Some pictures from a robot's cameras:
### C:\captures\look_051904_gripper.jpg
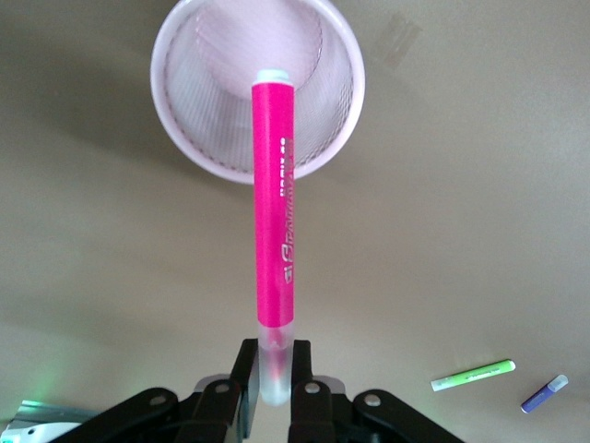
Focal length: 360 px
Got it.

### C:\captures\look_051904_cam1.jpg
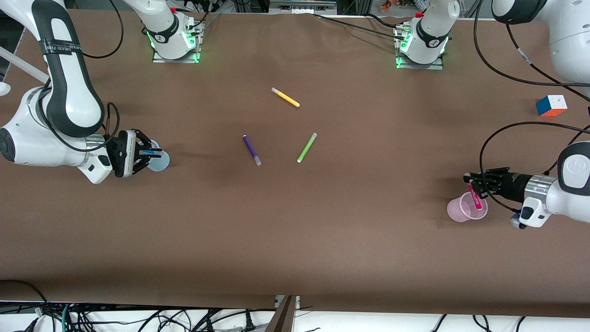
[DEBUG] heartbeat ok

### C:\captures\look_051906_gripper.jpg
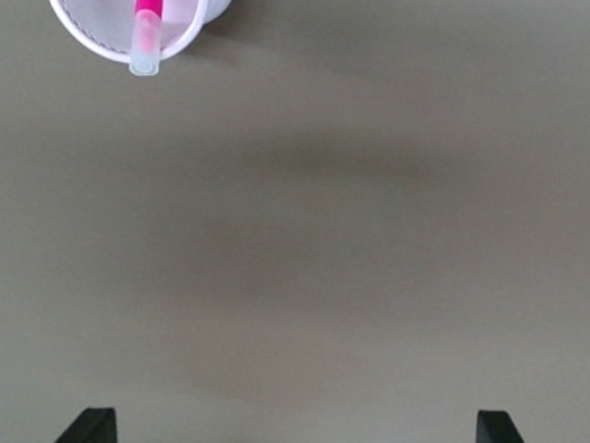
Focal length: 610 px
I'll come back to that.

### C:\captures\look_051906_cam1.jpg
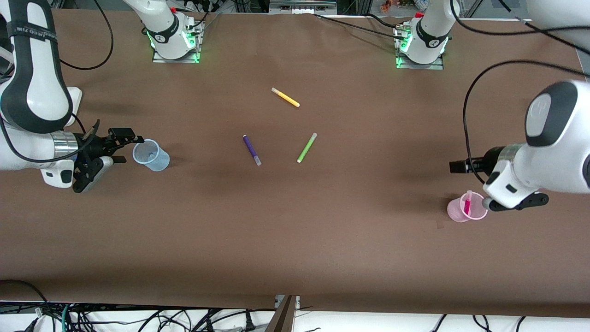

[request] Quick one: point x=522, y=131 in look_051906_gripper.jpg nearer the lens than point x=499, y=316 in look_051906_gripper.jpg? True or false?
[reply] true
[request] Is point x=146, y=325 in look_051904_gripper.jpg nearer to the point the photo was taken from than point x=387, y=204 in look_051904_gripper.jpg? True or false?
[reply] false
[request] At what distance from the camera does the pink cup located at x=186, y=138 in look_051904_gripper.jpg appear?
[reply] Somewhere near 0.186 metres.
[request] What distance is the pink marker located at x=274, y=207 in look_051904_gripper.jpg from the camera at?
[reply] Approximately 0.126 metres.
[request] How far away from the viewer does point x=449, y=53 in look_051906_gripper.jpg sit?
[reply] The depth is 0.413 metres.
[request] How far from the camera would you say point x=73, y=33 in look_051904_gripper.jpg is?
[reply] 0.215 metres, roughly.
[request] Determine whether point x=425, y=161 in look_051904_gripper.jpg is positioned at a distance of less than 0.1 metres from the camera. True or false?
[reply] false
